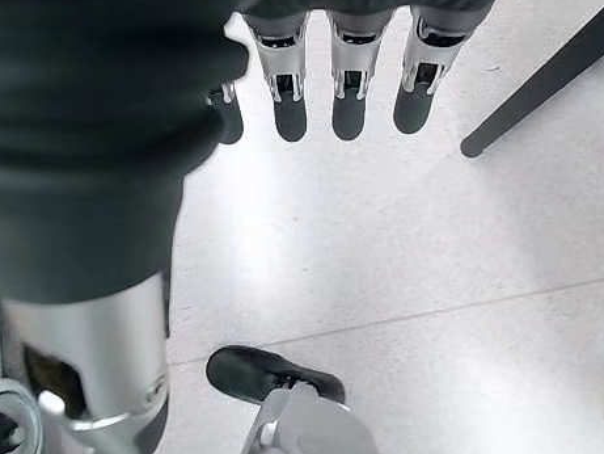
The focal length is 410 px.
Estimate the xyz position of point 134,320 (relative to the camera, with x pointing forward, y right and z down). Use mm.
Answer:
(70, -29, 16)

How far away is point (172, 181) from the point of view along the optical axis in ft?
0.200

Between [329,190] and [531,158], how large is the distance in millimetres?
318

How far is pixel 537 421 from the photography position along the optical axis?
570 millimetres

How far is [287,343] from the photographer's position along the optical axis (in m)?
0.582

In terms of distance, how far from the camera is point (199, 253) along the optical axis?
1.990 ft

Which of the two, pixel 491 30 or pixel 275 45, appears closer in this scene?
pixel 275 45

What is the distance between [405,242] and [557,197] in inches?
9.62

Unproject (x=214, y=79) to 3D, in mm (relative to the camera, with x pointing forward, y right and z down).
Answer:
(59, -13, -21)

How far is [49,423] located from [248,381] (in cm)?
27.6

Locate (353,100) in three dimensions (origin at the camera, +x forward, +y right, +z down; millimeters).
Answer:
(173, 21, -52)

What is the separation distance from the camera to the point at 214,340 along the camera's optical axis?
57.9 centimetres

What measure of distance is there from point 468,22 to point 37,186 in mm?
107

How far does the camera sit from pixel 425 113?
17.0 cm

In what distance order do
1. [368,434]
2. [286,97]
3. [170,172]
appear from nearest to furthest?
[170,172] < [286,97] < [368,434]

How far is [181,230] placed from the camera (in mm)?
614

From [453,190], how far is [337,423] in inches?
16.70

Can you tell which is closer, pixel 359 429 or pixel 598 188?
pixel 359 429

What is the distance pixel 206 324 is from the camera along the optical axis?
584 mm

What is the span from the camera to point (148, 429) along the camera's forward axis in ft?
0.296

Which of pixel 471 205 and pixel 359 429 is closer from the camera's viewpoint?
pixel 359 429

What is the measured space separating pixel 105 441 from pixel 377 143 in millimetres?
616

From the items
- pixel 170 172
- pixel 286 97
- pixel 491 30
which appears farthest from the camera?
pixel 491 30
